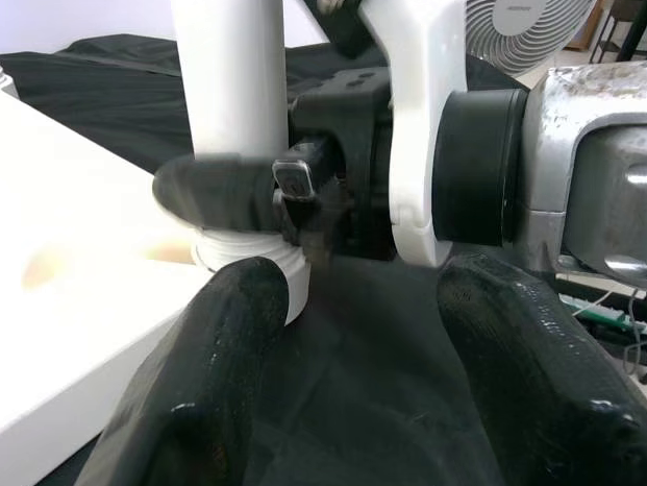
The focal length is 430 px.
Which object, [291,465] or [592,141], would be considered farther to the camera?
[291,465]

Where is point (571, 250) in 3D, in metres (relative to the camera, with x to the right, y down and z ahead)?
(0.063, 0.002, 0.108)

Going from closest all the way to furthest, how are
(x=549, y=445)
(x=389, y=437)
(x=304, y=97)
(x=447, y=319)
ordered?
1. (x=549, y=445)
2. (x=447, y=319)
3. (x=304, y=97)
4. (x=389, y=437)

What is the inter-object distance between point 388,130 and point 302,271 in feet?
0.294

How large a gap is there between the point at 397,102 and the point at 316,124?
0.028m

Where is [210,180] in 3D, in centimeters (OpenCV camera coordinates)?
(-3.8, -2.1, 14.5)

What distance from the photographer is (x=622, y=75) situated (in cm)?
9.8

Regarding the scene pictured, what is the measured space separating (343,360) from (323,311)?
1.35 inches

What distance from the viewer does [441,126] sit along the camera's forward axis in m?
0.118

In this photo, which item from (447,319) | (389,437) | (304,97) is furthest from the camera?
(389,437)

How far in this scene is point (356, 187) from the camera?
0.414 ft

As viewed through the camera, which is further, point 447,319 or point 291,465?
point 291,465

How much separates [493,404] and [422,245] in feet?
0.182

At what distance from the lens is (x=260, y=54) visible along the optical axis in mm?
144

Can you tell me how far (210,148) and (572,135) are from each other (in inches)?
4.55

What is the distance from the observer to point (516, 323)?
0.068 m

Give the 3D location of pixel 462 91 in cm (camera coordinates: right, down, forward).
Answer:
(4.1, -4.5, 12.5)

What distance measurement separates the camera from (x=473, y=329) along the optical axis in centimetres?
8.0

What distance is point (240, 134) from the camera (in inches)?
5.98

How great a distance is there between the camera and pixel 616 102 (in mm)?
93

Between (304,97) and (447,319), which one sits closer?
(447,319)

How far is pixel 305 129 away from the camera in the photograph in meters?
0.133
